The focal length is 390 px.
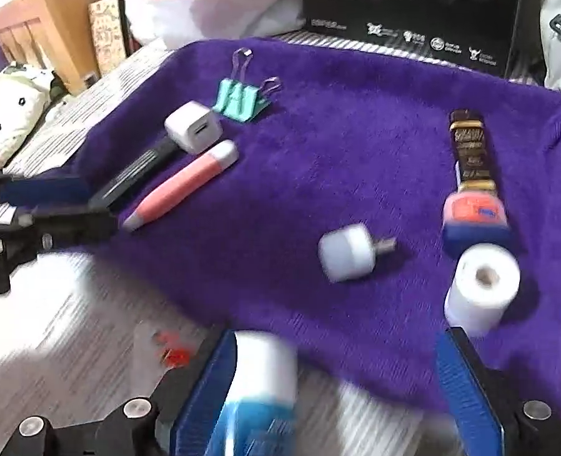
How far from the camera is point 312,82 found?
295 millimetres

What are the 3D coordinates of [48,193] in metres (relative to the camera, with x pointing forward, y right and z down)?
(0.205, -0.144, -0.021)

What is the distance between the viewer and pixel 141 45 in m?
0.733

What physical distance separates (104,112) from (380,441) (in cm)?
39.3

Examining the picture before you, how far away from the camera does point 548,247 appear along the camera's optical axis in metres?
0.161

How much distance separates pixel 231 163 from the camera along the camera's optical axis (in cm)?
25.9

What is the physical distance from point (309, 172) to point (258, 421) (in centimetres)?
15.7

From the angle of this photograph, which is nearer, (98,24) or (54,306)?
(54,306)

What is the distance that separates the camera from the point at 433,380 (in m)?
0.124

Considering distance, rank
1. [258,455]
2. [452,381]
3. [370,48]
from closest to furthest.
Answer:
[452,381]
[258,455]
[370,48]

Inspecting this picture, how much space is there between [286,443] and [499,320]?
0.356ft

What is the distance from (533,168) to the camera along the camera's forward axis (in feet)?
0.670

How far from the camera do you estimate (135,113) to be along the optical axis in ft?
0.978

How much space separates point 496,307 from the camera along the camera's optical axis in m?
0.139

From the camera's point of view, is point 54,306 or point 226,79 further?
point 226,79

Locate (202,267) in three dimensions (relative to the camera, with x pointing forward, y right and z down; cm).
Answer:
(21.6, -4.5, 2.2)

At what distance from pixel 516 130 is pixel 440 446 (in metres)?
0.204

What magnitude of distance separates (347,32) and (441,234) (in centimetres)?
25.9

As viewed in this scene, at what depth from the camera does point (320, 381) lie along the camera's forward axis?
0.168 meters

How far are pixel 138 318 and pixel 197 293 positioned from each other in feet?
0.221

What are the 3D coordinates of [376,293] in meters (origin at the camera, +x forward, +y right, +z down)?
(0.185, 0.047, 0.032)

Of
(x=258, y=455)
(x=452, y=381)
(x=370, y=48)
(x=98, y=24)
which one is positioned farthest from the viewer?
(x=98, y=24)
